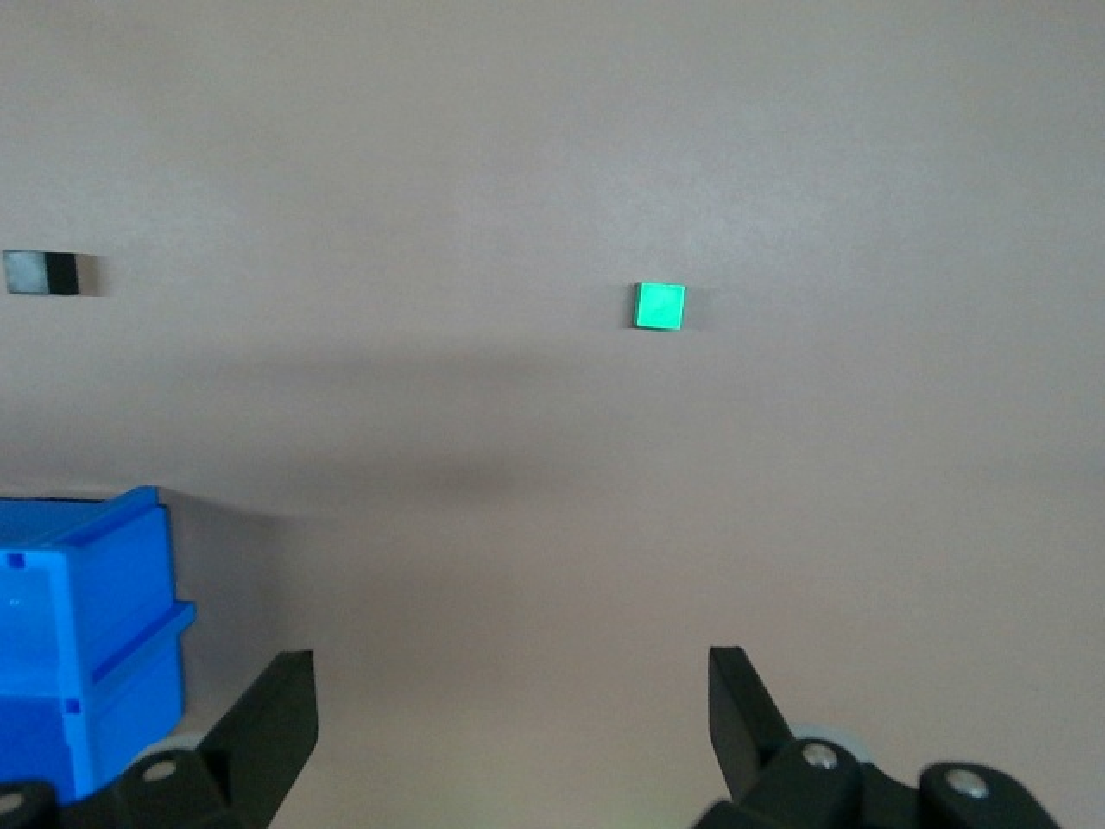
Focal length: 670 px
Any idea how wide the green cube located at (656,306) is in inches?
About 1.6 in

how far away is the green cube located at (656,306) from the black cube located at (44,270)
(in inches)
About 20.4 in

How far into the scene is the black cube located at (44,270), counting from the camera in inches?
About 22.1 in

